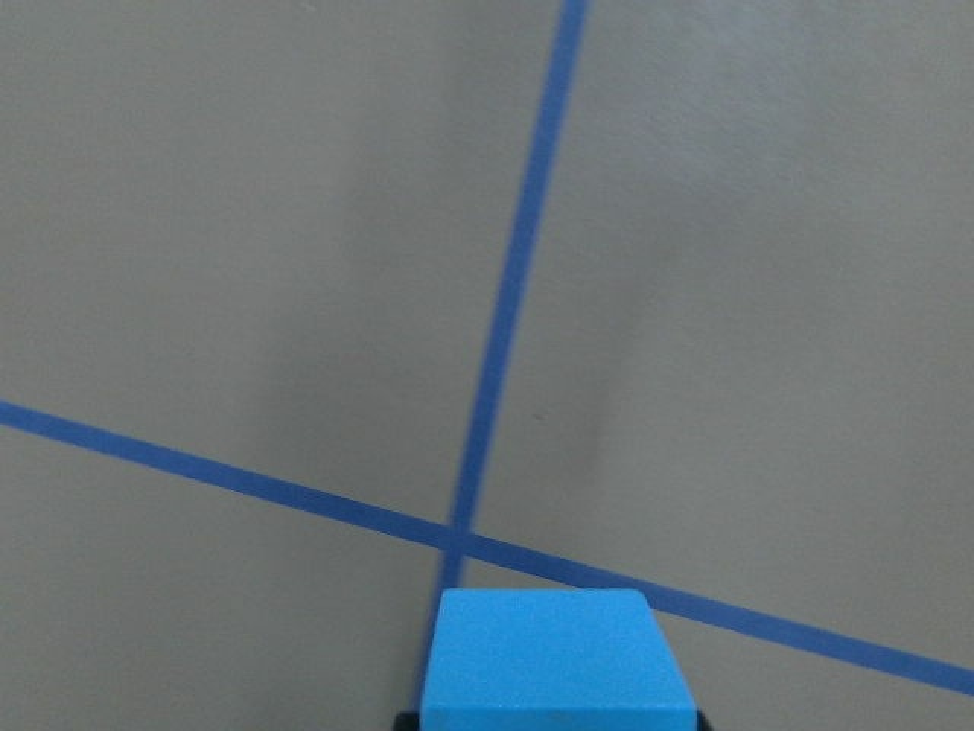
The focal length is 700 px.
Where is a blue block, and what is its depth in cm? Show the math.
Pixel: (522, 661)
Endpoints: (429, 660), (674, 660)
Size in the image = 674 - 429 = 245 px
Real size: about 4.8 cm
Distance from the camera = focal length * real size / size in the image = 700 * 4.8 / 245 = 13.7 cm
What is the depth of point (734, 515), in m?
0.272
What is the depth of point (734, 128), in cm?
26.3
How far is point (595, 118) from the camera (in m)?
0.268
